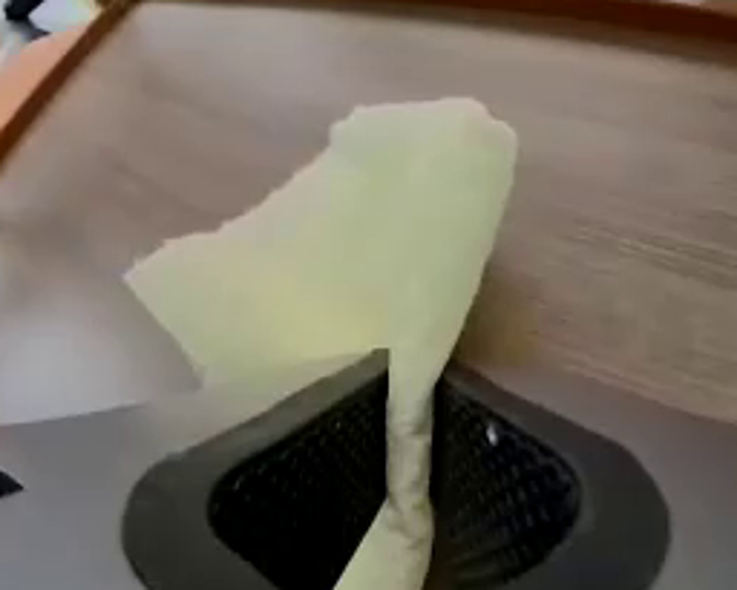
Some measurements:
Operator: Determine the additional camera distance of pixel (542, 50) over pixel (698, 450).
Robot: about 4.2 centimetres
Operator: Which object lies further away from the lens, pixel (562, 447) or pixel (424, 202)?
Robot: pixel (424, 202)
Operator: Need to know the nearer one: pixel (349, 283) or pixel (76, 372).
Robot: pixel (349, 283)
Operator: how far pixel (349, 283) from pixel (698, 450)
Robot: about 9.6 centimetres
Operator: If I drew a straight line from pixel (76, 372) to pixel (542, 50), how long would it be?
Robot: about 22.4 centimetres
